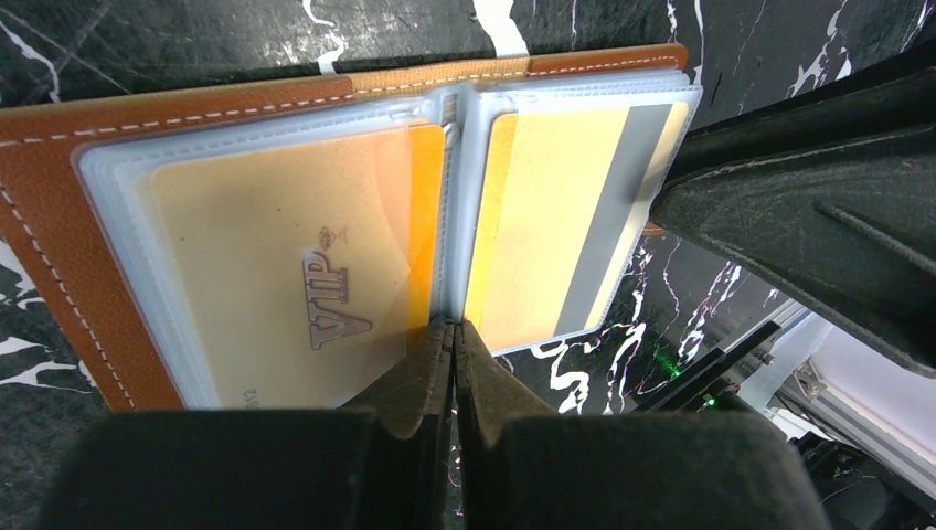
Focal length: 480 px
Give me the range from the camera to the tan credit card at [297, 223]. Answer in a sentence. It's 91 mm away.
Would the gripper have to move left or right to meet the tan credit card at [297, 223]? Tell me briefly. The tan credit card at [297, 223]? left.
